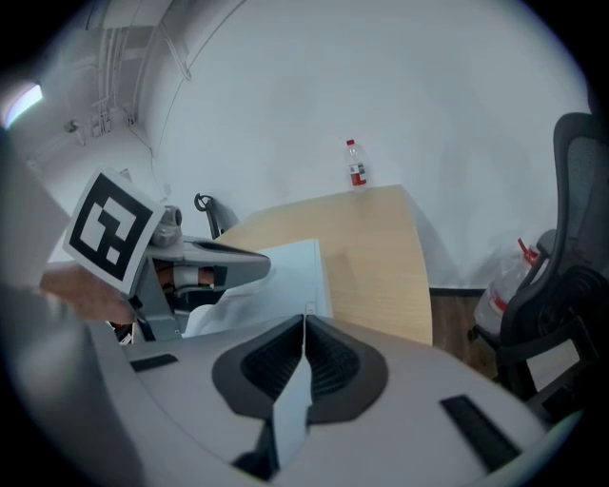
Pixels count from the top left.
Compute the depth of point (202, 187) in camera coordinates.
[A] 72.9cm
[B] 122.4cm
B
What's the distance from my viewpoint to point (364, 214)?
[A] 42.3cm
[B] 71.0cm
A
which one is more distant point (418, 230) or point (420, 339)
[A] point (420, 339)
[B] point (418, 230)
B
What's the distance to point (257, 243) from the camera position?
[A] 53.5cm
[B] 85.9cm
A
